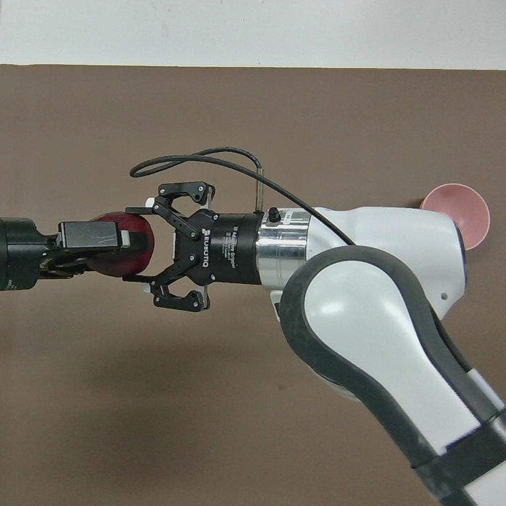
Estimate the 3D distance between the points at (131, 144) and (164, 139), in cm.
6.4
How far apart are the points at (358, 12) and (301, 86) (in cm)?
20.3
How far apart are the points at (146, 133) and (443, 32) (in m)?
0.621
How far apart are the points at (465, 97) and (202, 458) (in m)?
0.836
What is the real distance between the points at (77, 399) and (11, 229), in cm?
46.6
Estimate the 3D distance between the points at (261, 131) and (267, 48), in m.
0.165
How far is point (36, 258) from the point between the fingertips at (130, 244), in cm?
12.6
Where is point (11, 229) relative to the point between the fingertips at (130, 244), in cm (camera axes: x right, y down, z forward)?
-10.3, -1.4, -10.2
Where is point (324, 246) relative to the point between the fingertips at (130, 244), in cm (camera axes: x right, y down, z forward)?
19.8, 0.4, -13.5
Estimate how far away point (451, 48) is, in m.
0.944
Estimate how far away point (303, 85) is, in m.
0.928
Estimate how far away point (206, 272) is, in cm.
52.4
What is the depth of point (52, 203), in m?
0.891
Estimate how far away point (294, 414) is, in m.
0.848
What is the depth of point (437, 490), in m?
0.291
